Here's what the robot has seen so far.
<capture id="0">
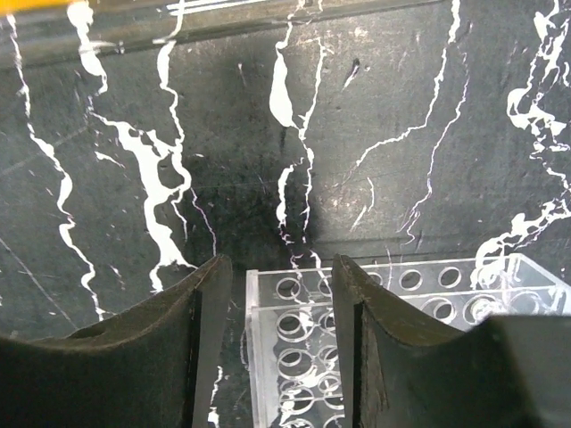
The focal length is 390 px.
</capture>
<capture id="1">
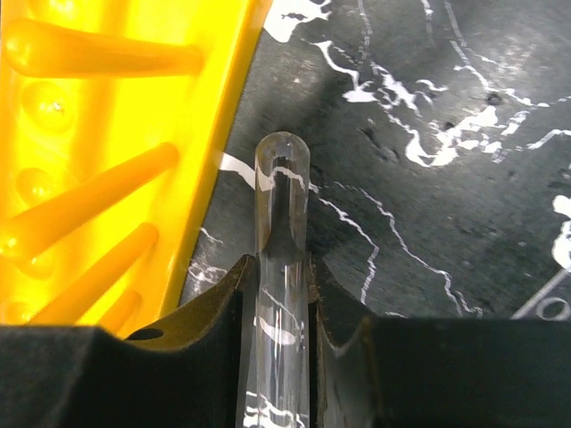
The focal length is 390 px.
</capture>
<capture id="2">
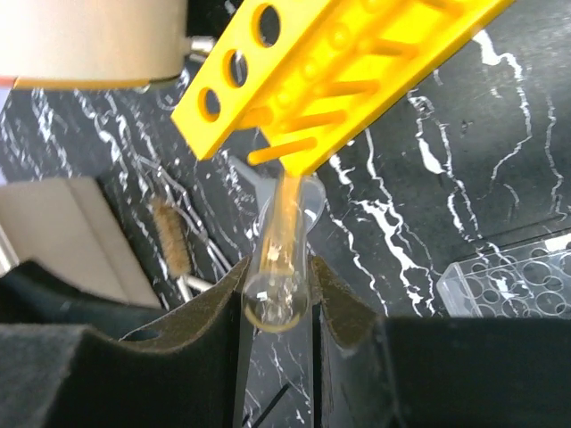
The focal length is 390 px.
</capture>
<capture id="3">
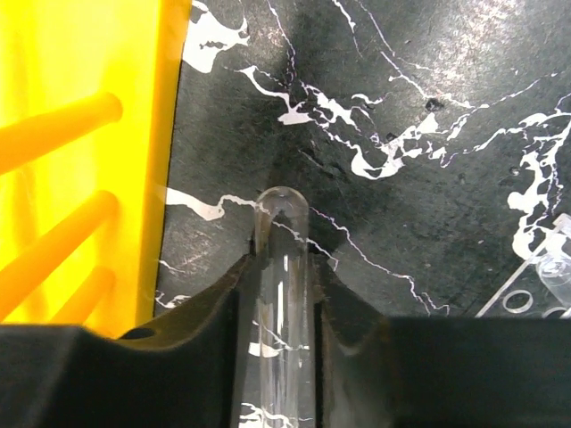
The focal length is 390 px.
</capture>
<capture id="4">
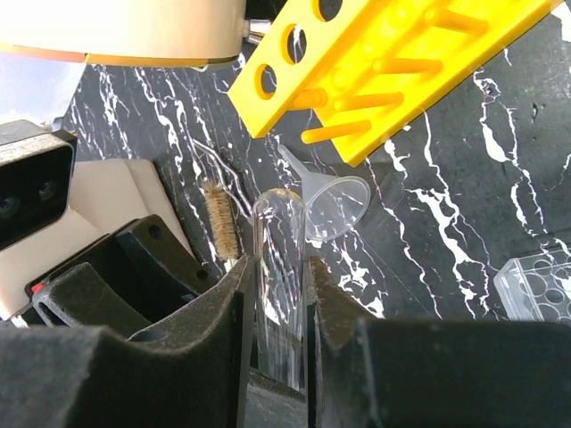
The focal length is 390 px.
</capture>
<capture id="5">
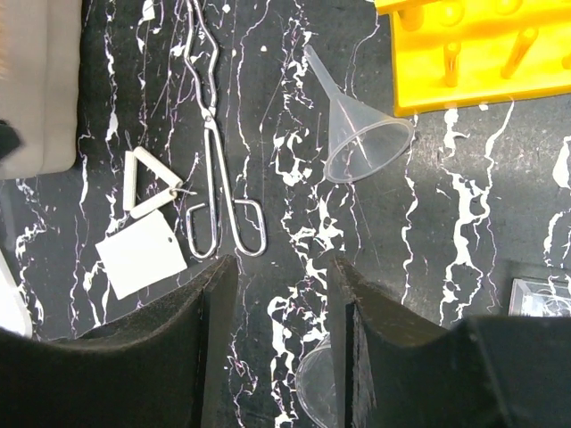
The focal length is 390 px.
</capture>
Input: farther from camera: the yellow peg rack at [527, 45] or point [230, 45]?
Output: point [230, 45]
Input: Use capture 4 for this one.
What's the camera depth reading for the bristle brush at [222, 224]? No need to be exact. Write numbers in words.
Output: four hundred fifty-three millimetres
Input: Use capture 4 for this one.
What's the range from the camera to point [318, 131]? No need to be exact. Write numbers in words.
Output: two hundred forty-five millimetres
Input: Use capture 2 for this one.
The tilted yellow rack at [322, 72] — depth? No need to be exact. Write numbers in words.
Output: two hundred seventy-five millimetres
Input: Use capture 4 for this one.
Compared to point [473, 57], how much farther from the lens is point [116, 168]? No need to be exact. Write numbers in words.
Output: two hundred eighty-three millimetres
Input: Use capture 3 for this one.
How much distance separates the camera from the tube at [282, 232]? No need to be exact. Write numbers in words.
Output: one hundred forty-five millimetres
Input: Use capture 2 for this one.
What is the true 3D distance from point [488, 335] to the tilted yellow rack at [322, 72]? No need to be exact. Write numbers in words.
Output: two hundred sixty-seven millimetres
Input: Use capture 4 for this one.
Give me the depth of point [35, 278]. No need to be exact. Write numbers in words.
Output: one hundred sixty millimetres
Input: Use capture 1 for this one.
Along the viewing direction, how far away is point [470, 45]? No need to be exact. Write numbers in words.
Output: one hundred nineteen millimetres
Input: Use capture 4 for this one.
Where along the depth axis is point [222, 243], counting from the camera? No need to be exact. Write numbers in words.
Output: four hundred fifty-nine millimetres
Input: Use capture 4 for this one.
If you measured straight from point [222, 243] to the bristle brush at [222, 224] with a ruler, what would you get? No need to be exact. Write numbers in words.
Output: twenty-four millimetres
